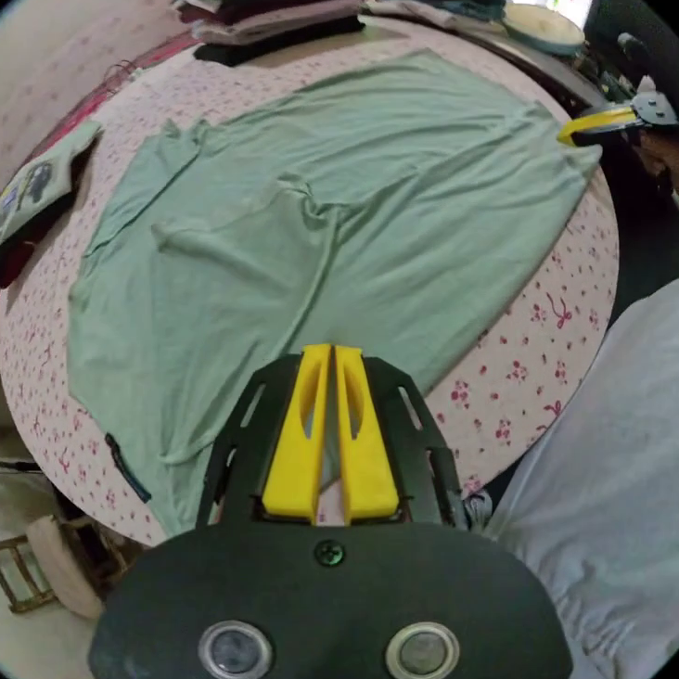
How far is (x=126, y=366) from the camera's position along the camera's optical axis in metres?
0.21

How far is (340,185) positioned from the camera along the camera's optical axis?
0.24 metres

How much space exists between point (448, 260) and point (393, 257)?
5.0cm

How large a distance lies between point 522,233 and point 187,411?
0.37 meters

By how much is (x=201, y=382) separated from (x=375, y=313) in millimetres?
158

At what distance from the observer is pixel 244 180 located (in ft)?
0.82

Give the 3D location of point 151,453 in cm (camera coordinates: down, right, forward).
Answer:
(10.4, -17.4, 18.9)

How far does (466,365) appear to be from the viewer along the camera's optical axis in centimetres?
19.4

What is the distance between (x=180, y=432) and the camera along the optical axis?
0.19m

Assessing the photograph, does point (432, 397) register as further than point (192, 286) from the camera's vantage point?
No

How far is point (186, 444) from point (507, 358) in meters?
0.28

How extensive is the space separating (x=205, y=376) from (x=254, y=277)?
9.6 cm

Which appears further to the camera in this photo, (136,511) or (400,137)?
(400,137)

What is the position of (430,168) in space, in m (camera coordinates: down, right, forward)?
(-0.186, 0.099, 0.239)

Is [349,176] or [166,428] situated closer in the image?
[166,428]

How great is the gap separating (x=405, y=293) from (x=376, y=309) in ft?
0.10

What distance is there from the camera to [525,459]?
176 mm

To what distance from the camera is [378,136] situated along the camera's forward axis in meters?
0.26

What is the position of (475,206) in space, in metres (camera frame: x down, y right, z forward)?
(-0.137, 0.140, 0.228)

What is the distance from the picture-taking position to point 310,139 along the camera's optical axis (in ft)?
0.85

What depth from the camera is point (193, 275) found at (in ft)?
0.74
